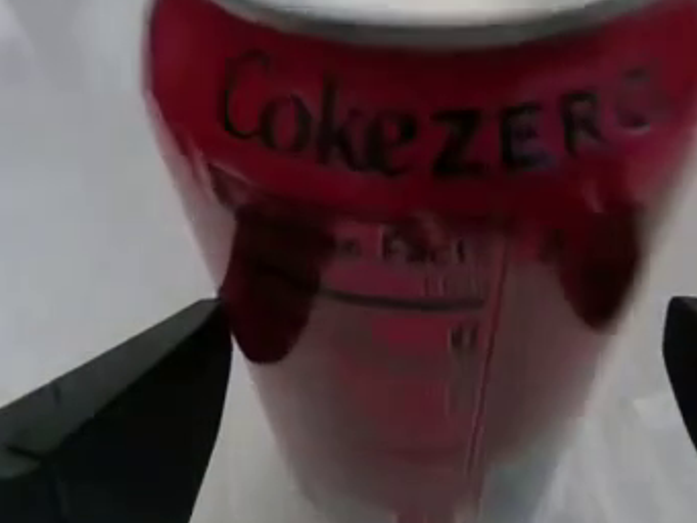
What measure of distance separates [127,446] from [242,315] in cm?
3.0

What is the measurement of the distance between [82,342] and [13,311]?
2.7 centimetres

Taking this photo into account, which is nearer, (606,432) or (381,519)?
(381,519)

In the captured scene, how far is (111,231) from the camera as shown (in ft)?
0.717

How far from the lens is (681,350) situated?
0.331 feet

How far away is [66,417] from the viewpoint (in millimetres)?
70

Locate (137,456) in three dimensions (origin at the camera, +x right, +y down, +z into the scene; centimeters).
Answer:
(-2.4, 2.2, 7.8)

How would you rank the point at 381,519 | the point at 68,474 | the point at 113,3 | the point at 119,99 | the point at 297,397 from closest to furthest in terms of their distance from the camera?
the point at 68,474 < the point at 297,397 < the point at 381,519 < the point at 119,99 < the point at 113,3

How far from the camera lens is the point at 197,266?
20.6 cm

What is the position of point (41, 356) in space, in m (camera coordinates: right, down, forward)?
(-0.085, 0.026, 0.191)

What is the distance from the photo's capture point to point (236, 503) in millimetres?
160

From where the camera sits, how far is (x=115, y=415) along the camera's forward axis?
73 millimetres

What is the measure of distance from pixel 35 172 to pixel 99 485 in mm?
198

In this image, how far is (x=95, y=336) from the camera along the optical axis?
0.636 feet

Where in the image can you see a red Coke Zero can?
[430, 211]

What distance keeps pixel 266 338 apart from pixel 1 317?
13.2 centimetres

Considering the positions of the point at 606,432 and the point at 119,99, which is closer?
the point at 606,432

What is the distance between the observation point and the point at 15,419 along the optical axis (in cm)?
7.1
